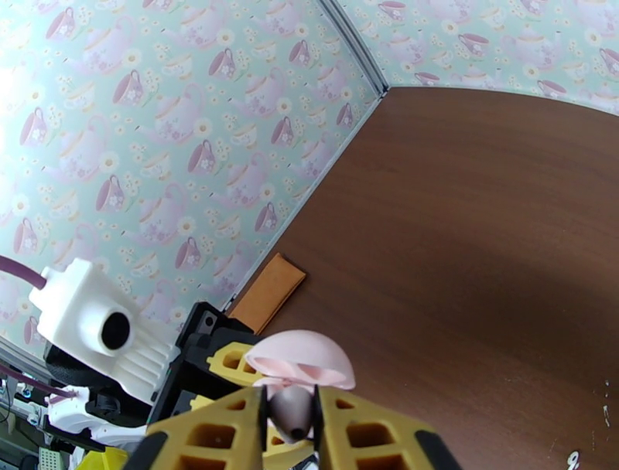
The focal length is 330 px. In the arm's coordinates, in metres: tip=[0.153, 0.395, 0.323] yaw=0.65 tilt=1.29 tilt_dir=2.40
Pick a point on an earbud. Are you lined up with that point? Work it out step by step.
Earbud: pixel (291, 403)
Spot straight below the gripper: (303, 399)
Offset right in the picture ≈ 0.001 m
Offset up in the picture ≈ -0.005 m
Picture right, in the arm's axes = (cos(yaw), sin(yaw)) = (cos(0.65), sin(0.65)) = (0.796, 0.605)
Picture up, in the arm's axes = (-sin(yaw), cos(yaw)) = (-0.605, 0.796)
Move = offset right · picture right + offset up · picture up = 0.001 · (0.796, 0.605) + (-0.005) · (-0.605, 0.796) = (0.004, -0.003) m
Goal = tip + move = (0.153, 0.395) + (0.004, -0.003) = (0.157, 0.392) m
Distance to move = √(0.004² + (-0.003)²) = 0.005 m
Lined up (within 0.02 m)? 0.005 < 0.02, so yes
